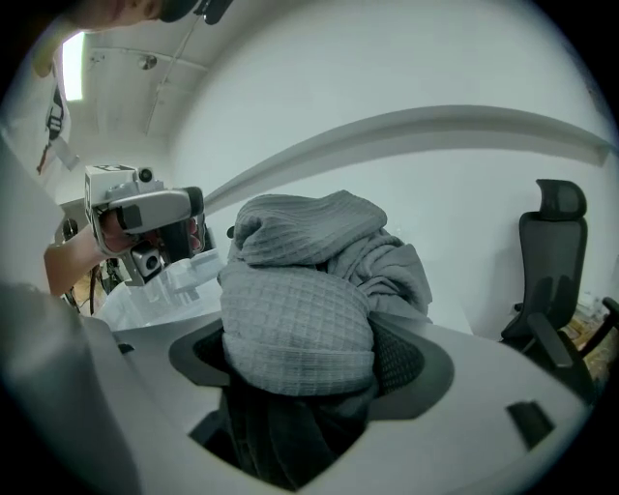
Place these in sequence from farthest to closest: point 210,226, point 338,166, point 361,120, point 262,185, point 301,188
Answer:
point 210,226 → point 262,185 → point 301,188 → point 338,166 → point 361,120

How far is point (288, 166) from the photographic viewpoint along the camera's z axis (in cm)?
92.0

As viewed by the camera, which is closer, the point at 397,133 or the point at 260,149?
the point at 397,133

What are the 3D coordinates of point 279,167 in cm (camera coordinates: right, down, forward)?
(-19.2, -54.6, 96.1)

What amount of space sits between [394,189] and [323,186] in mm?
395

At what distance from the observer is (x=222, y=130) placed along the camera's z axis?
0.947 m

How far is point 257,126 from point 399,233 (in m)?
1.078

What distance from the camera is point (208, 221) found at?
1.733 metres

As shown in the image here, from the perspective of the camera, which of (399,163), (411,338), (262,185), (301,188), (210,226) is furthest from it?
(210,226)

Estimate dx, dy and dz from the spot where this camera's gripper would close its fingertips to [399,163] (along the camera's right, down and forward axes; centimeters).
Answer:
(46.8, -45.0, 48.8)

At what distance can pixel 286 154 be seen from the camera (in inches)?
31.35

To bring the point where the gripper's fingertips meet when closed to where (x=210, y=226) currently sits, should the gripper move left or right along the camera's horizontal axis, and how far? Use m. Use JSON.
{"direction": "left", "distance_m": 1.260}

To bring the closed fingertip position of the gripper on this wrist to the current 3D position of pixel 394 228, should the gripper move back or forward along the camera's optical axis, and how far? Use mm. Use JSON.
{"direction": "forward", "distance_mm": 592}

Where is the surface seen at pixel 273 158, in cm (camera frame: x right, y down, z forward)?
(-20.3, -53.5, 81.7)

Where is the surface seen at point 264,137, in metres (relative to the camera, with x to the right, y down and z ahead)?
(-0.259, -0.665, 0.775)

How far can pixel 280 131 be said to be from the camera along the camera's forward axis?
71.0 centimetres

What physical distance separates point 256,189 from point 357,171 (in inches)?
31.28

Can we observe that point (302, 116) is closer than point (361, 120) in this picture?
No

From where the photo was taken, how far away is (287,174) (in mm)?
941

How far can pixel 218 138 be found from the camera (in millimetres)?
1004

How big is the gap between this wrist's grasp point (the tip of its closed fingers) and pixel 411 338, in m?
0.080

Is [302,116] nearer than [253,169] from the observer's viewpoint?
Yes

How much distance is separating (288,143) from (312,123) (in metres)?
0.171

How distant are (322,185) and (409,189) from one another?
480mm

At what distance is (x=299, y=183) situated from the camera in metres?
0.915

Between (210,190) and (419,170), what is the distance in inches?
64.64

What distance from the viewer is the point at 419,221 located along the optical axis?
0.625 m
